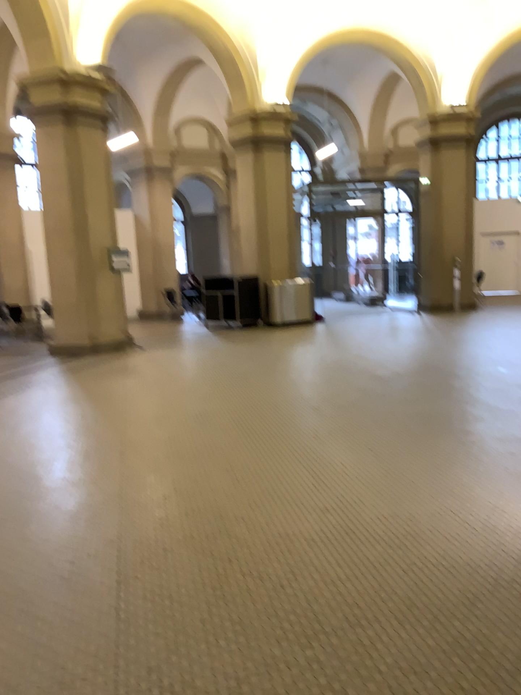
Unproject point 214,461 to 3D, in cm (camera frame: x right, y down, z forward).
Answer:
(-36, 88, 437)

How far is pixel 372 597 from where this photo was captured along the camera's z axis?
2559mm

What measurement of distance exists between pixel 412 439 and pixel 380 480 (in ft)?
2.82

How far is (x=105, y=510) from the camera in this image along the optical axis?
3.60 meters

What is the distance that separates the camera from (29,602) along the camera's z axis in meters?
2.65

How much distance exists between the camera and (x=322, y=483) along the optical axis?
12.7 feet

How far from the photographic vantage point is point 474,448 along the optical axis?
4352 mm

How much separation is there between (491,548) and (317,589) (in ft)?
3.12

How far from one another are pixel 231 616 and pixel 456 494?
1750 mm

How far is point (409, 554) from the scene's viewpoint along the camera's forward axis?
291 centimetres

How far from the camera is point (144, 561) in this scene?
117 inches

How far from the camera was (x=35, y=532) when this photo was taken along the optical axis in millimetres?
3375

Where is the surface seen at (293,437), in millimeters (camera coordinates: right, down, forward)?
(263, 766, 4836)

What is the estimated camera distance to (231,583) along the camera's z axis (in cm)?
272

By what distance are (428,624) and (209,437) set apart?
283 centimetres

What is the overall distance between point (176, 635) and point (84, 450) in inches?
103

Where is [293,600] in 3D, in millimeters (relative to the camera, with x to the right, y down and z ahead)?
(140, 1128, 2566)
